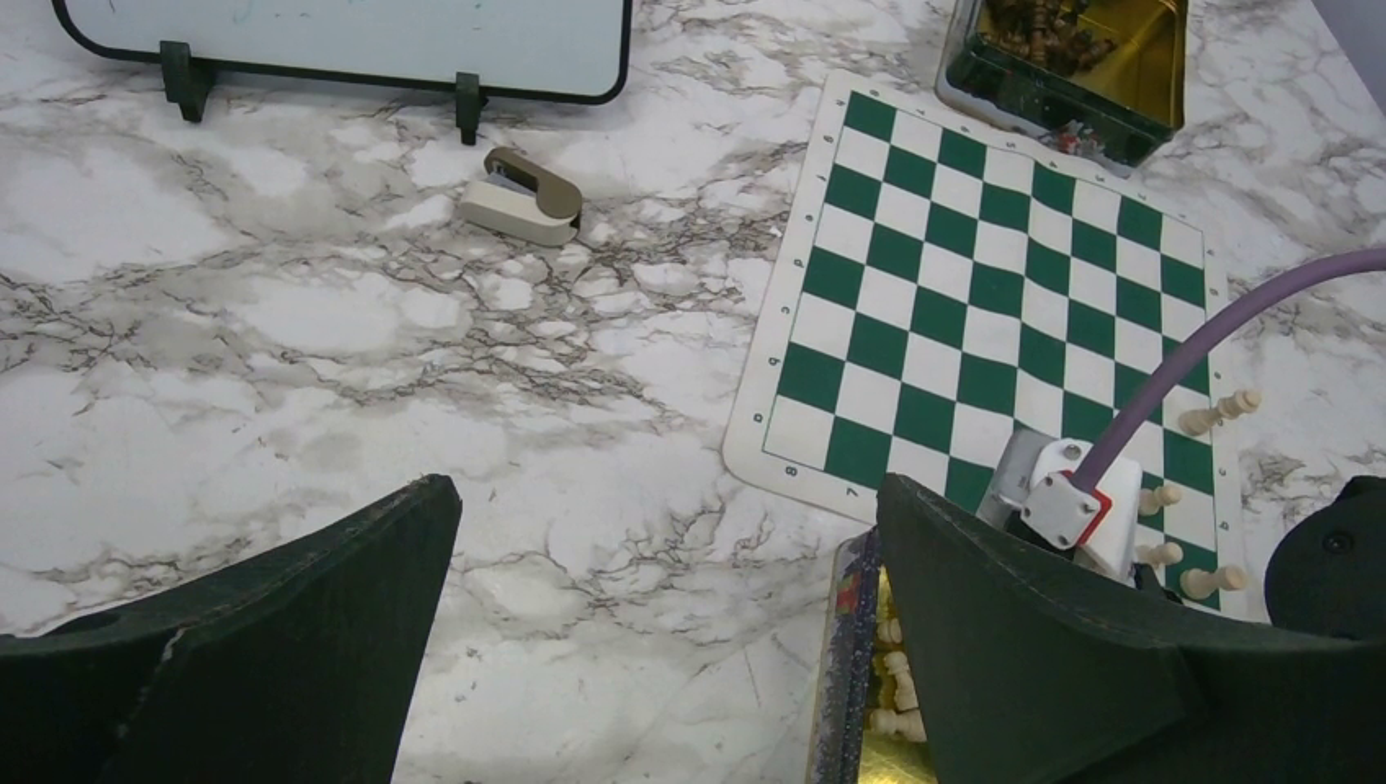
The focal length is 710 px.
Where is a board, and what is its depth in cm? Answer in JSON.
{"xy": [546, 48], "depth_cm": 41.4}
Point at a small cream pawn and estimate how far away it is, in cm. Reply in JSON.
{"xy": [1200, 580], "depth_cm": 41.3}
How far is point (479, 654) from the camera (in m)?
0.328
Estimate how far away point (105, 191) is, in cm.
37.3
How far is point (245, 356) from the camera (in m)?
0.356
